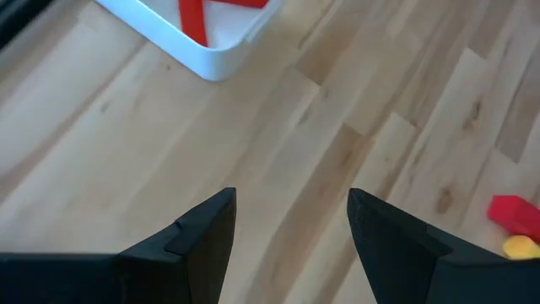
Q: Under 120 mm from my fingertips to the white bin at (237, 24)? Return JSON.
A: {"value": false}
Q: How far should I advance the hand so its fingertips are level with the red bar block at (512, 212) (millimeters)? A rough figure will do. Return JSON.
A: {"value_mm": 165}
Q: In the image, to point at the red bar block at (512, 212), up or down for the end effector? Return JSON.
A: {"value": "down"}
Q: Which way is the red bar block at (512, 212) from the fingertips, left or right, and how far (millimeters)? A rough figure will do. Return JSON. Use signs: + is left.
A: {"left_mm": -257}
